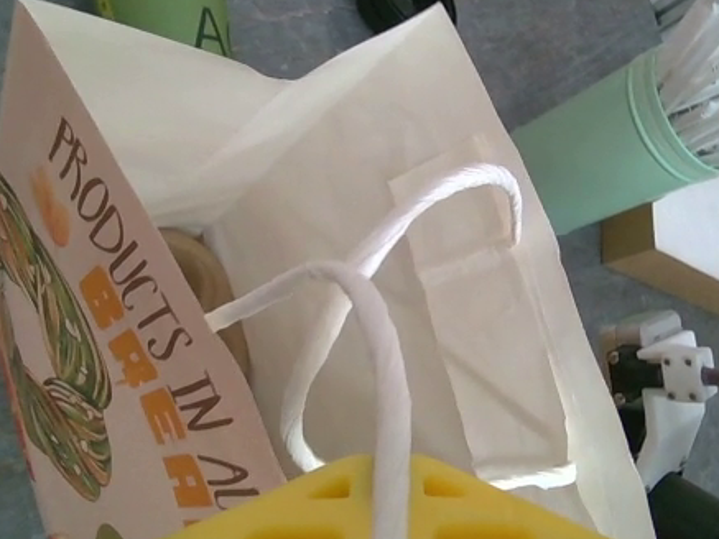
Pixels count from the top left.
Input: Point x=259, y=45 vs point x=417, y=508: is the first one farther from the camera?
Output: yep
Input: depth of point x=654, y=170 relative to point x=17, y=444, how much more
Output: 125 millimetres
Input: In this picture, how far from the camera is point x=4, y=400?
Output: 331 millimetres
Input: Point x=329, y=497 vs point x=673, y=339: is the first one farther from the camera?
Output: nope
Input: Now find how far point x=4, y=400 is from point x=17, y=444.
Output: 23 millimetres
